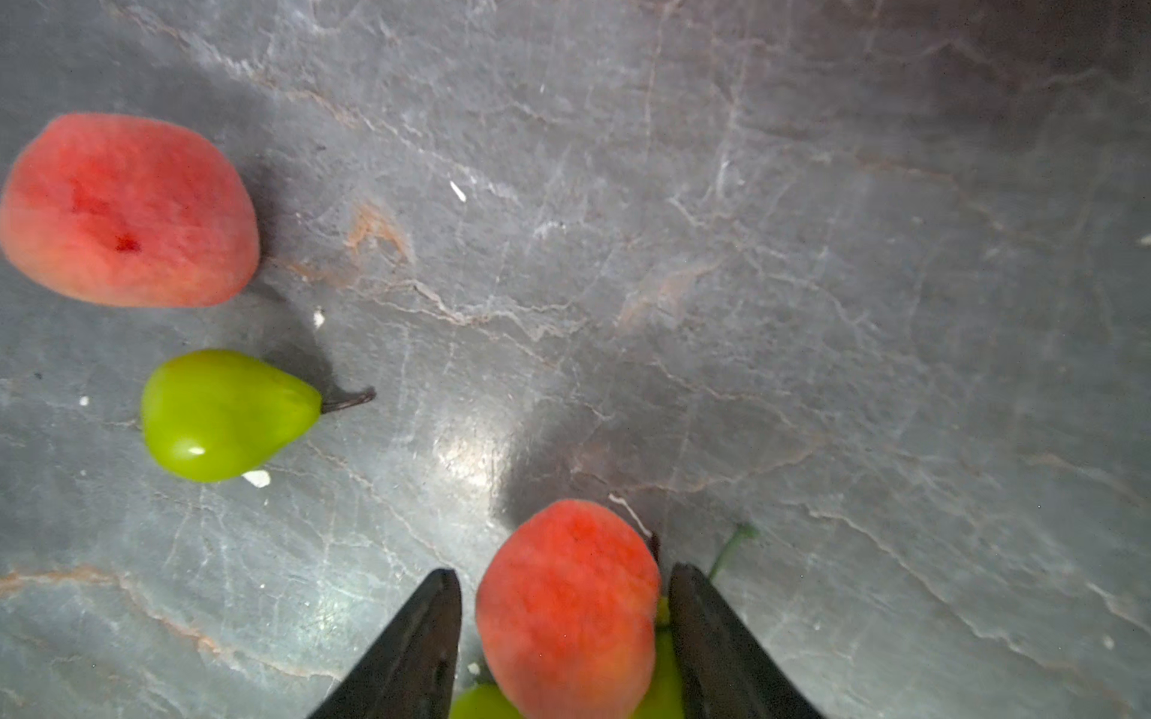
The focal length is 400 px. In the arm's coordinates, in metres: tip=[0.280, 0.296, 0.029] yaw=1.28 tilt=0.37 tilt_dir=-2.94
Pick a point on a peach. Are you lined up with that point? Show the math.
Peach: pixel (567, 616)
Going straight down, the gripper lands at: (558, 588)
Gap right in the image ≈ 0.004 m
Gap up in the image ≈ 0.004 m
Image right, in the arm's axes = (cos(yaw), sin(yaw)) = (cos(1.28), sin(1.28)) = (0.287, 0.958)
Image up, in the arm's axes = (-sin(yaw), cos(yaw)) = (-0.958, 0.287)
Move = gap right · image right + gap up · image up = 0.004 · (0.287, 0.958) + 0.004 · (-0.958, 0.287) = (-0.003, 0.005) m
Goal = tip + move = (0.280, 0.296) + (-0.003, 0.005) = (0.277, 0.301) m
Length of the move = √((-0.003)² + 0.005²) = 0.006 m
Lined up (within 0.02 m)? 0.006 < 0.02, so yes
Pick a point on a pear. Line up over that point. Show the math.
Pear: pixel (223, 414)
Going straight down, the gripper lands at: (558, 588)
Gap right in the image ≈ -0.079 m
Gap up in the image ≈ 0.038 m
Image right, in the arm's axes = (cos(yaw), sin(yaw)) = (cos(1.28), sin(1.28)) = (0.287, 0.958)
Image up, in the arm's axes = (-sin(yaw), cos(yaw)) = (-0.958, 0.287)
Move = gap right · image right + gap up · image up = -0.079 · (0.287, 0.958) + 0.038 · (-0.958, 0.287) = (-0.059, -0.065) m
Goal = tip + move = (0.280, 0.296) + (-0.059, -0.065) = (0.221, 0.231) m
Length of the move = √((-0.059)² + (-0.065)²) = 0.088 m
Lined up before the move (within 0.02 m)? 0.088 ≥ 0.02, so no
